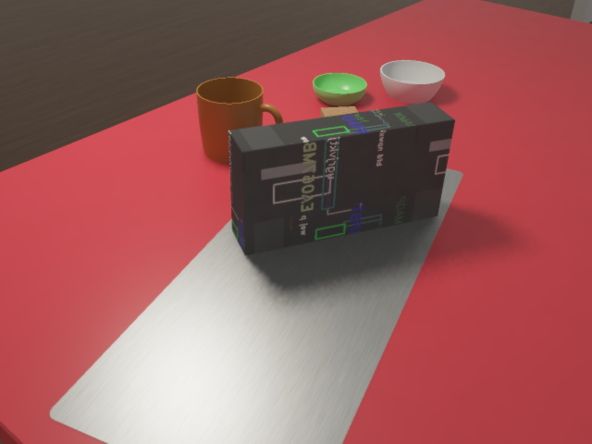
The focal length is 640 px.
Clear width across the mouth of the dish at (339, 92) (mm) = 79
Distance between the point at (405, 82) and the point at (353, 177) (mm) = 356
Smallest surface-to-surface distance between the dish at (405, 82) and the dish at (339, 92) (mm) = 27
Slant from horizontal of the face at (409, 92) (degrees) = 69
